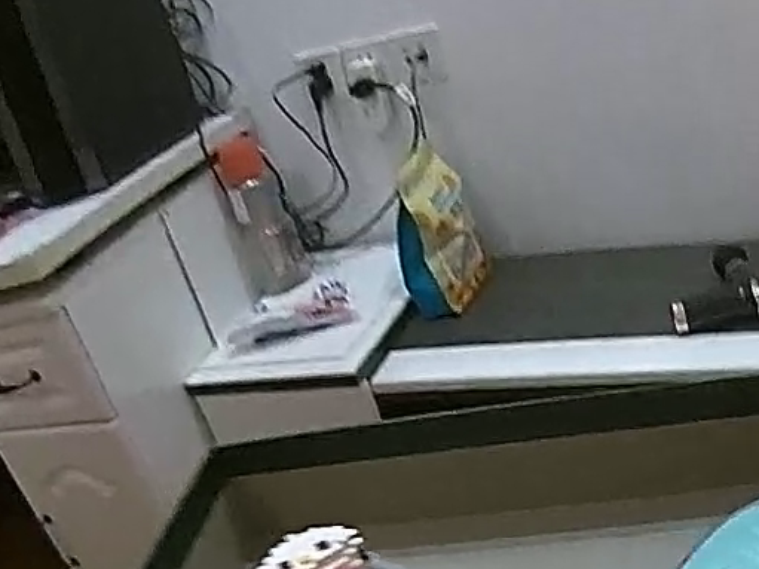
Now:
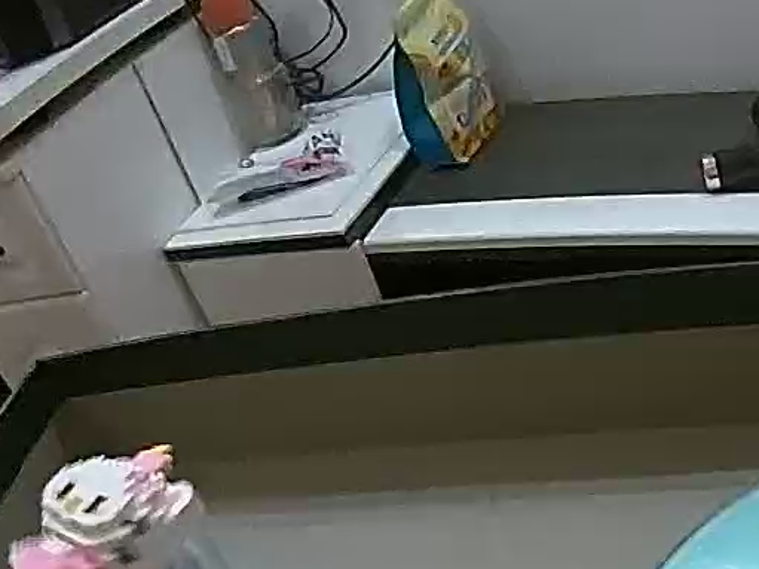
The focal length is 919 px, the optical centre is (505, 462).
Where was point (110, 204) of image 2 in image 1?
[136, 340]
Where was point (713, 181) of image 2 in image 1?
[682, 325]
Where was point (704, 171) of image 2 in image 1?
[674, 316]
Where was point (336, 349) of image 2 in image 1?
[452, 441]
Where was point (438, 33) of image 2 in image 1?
[436, 192]
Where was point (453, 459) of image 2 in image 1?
[531, 517]
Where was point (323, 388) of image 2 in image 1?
[439, 469]
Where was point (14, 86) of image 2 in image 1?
[56, 224]
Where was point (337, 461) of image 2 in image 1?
[446, 522]
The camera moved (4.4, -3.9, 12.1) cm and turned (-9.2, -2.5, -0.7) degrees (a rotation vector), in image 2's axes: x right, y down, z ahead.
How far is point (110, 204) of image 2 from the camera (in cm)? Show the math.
In image 1: (136, 340)
Lens distortion: too large to triangulate
Depth: about 104.5 cm
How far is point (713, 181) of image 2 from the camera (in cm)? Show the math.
In image 1: (682, 325)
Lens distortion: too large to triangulate
Depth: about 93.0 cm
